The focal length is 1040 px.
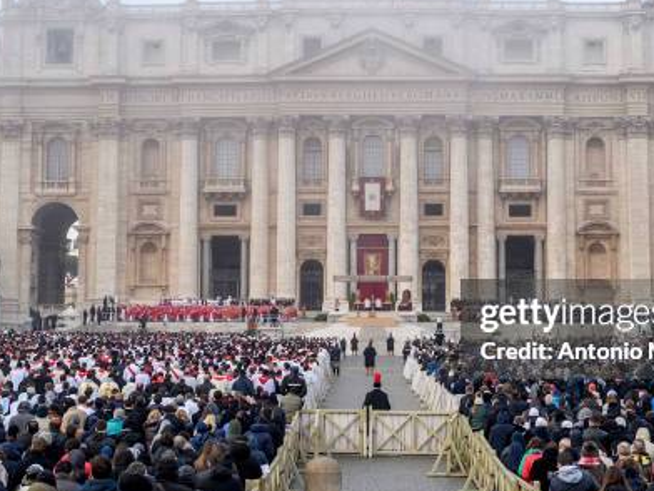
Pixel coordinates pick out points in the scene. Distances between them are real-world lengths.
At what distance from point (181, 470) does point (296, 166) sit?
66.6m

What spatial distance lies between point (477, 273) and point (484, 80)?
1442cm

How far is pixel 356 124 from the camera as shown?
78370 mm

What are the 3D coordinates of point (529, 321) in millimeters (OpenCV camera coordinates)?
(7167, 2685, 36773)

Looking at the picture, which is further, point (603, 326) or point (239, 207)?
point (239, 207)

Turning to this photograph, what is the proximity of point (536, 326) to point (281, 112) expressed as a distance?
44.8 meters

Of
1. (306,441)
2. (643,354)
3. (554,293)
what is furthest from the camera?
(554,293)

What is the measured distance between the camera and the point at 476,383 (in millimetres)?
24155

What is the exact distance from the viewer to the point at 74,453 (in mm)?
13271

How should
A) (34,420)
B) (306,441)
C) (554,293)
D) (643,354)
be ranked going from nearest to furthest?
1. (34,420)
2. (306,441)
3. (643,354)
4. (554,293)

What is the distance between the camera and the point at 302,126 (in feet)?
257

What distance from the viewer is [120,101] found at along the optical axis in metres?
79.9

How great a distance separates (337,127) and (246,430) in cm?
6087

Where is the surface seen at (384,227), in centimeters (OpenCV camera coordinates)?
(432, -132, 7832)

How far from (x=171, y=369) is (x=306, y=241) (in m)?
50.6

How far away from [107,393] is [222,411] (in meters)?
3.59

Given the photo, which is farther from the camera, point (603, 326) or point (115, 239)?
point (115, 239)

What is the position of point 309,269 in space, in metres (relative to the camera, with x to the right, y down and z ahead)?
(-1.33, 1.84, 79.89)

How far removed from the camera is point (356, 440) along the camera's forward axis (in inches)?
922

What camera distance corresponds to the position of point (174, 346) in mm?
41308

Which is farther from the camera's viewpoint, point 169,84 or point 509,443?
point 169,84

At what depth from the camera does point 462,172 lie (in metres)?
77.0

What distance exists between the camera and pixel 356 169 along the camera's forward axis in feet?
258
